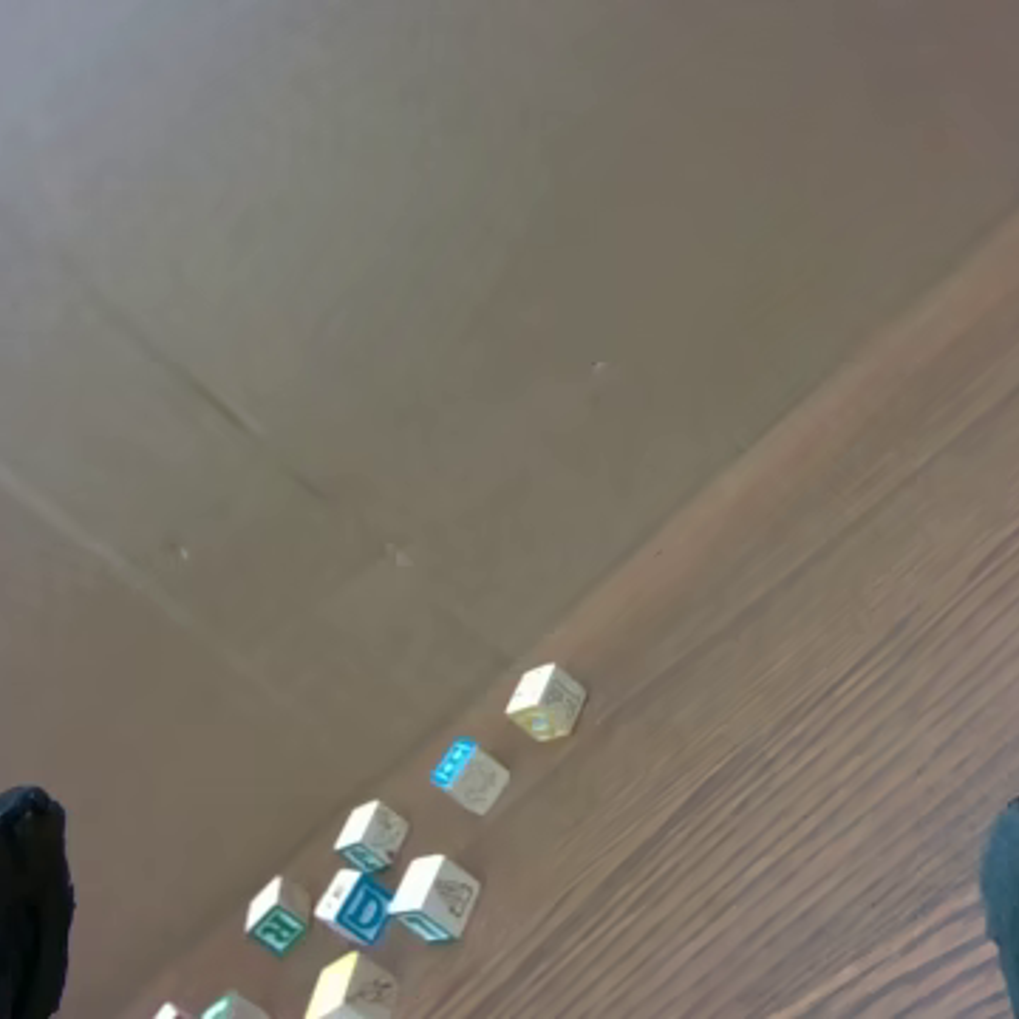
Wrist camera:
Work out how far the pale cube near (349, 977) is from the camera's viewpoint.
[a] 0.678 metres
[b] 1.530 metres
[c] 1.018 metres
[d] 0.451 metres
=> d
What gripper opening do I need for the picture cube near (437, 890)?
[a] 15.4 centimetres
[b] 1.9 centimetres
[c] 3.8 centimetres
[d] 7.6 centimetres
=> c
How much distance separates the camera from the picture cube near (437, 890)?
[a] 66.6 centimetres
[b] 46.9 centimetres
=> b
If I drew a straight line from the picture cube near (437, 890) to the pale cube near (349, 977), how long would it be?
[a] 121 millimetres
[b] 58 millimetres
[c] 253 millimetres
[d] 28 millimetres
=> b
